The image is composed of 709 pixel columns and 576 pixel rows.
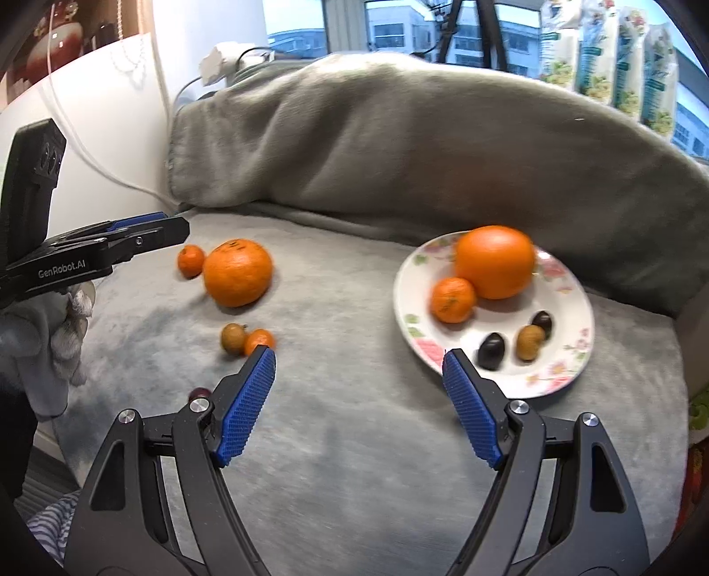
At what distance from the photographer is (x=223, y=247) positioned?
0.803ft

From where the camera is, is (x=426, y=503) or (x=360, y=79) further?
(x=360, y=79)

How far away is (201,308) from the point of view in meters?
0.262

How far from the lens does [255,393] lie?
0.089m

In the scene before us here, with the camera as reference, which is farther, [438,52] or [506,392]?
[438,52]

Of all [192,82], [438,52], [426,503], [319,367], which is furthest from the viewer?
[192,82]

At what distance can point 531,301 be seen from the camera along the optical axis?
8.72 inches

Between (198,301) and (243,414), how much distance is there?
0.241m

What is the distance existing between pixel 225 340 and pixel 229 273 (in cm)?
6.1

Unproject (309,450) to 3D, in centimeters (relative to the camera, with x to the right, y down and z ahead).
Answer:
(-3.2, 11.5, 15.7)

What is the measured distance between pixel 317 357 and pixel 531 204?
0.240 metres

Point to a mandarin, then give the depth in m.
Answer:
[453,299], 0.202 m

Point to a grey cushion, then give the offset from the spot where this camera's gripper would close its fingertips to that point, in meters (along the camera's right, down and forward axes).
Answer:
(355, 443), offset (-0.002, 0.073, 0.031)

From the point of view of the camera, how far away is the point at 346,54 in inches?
9.00

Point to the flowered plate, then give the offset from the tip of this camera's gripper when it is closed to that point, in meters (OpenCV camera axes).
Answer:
[563, 368], offset (0.151, 0.028, 0.022)

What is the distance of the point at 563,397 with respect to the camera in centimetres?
15.6

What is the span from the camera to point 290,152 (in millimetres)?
283

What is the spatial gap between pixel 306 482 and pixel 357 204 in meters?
0.278

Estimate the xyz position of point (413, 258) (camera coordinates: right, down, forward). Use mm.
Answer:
(51, -20, 244)

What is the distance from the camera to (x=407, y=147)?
227 mm
